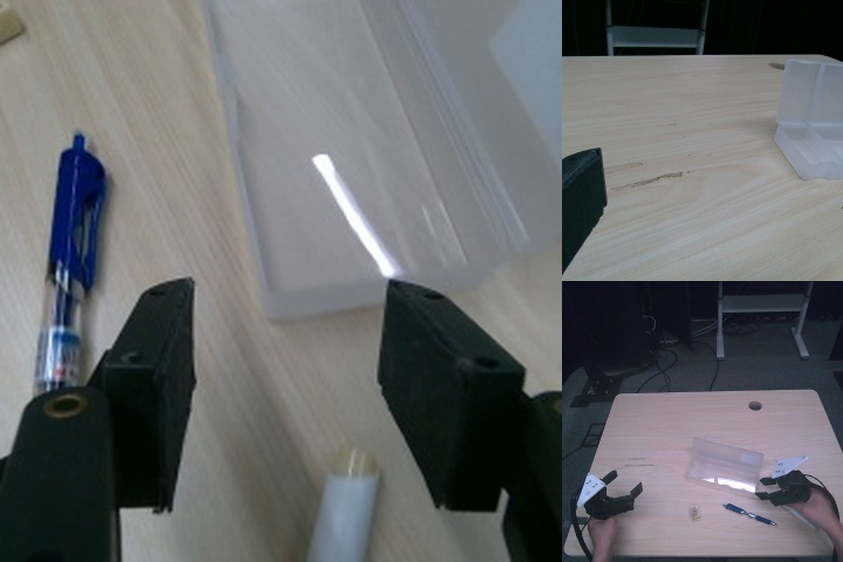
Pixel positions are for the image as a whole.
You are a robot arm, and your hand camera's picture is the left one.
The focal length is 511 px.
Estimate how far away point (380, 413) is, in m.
0.143
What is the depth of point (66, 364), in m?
0.141
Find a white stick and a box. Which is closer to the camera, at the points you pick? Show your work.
White stick: at (345, 518), depth ≈ 12.1 cm
Box: at (352, 176), depth ≈ 17.9 cm
Compare the depths: 12.1 < 17.9
Answer: white stick
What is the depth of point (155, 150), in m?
0.185
